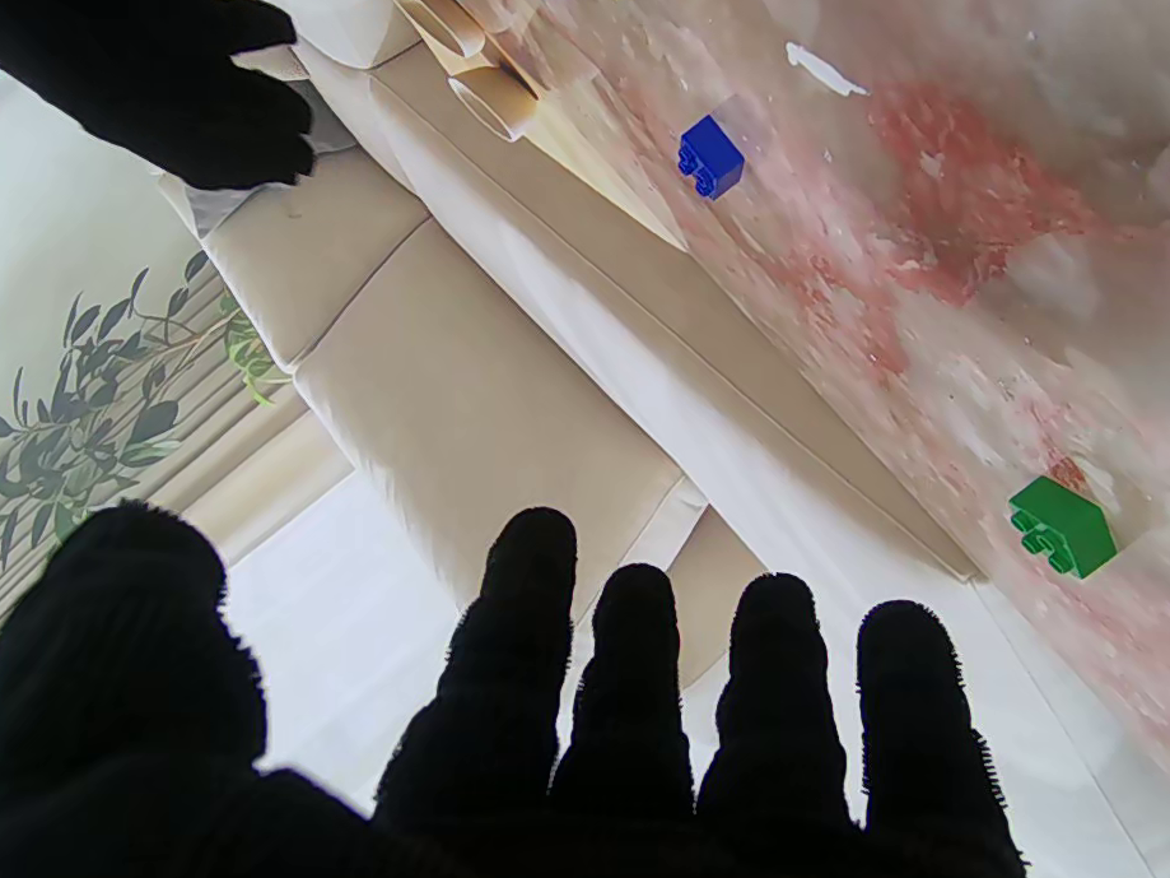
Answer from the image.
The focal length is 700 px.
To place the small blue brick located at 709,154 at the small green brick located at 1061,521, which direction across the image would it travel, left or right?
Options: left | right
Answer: right
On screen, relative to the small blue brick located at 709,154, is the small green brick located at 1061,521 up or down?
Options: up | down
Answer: down
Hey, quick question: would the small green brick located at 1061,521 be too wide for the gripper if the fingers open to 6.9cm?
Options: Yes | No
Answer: No
